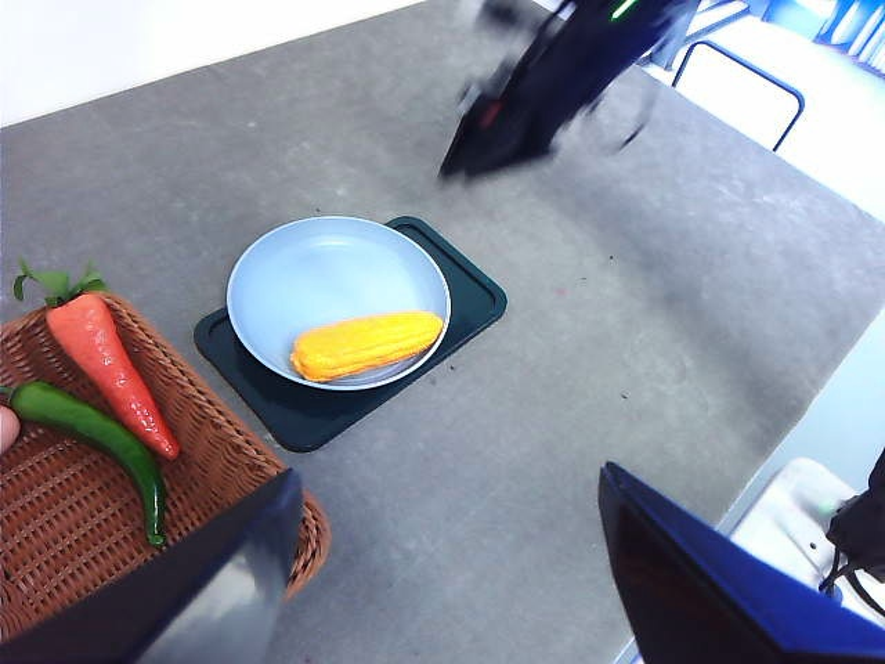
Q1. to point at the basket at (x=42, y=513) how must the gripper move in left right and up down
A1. 11.4 inches left and 8.0 inches down.

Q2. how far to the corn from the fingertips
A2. 16.9 inches.

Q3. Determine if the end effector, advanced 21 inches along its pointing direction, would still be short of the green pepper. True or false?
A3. False.

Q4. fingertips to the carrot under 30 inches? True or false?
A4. True.

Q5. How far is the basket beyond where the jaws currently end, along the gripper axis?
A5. 10.5 inches.

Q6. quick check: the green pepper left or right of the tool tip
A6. Left.

